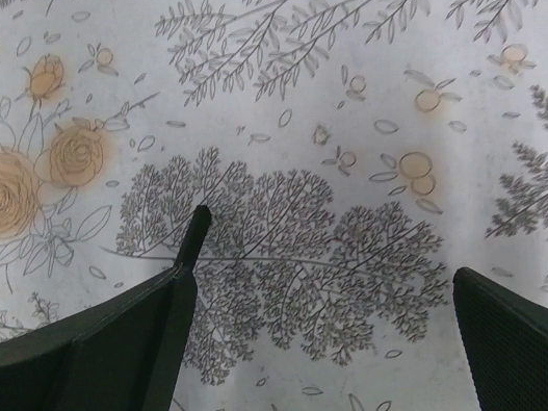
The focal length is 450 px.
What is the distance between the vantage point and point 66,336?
9.0cm

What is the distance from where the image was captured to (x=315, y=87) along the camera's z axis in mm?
171

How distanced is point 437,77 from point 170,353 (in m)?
0.128

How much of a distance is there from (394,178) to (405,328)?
5.4 cm

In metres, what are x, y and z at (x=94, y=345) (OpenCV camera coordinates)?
(-0.035, 0.027, 0.090)

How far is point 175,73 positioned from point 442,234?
0.409 ft

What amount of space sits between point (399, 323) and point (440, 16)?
113mm

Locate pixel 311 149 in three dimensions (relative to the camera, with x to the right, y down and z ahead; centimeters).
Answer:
(1.5, -2.1, 16.9)

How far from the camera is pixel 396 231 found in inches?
6.16

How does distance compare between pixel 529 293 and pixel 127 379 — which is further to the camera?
pixel 529 293

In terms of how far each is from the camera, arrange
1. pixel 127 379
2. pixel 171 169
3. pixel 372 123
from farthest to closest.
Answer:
pixel 171 169 → pixel 372 123 → pixel 127 379

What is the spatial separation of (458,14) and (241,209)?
4.26 inches

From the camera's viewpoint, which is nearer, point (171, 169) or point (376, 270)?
point (376, 270)

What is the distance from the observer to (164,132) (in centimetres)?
19.0

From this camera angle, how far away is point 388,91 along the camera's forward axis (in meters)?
0.162

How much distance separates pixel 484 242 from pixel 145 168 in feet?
0.443

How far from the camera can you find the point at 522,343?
89 millimetres

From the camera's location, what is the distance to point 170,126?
18.9cm

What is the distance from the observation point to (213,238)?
0.585 feet

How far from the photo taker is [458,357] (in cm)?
14.6

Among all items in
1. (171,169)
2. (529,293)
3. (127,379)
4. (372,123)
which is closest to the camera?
(127,379)

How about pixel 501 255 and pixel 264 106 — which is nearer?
pixel 501 255

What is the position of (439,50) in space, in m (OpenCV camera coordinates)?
(0.060, -0.057, 0.158)
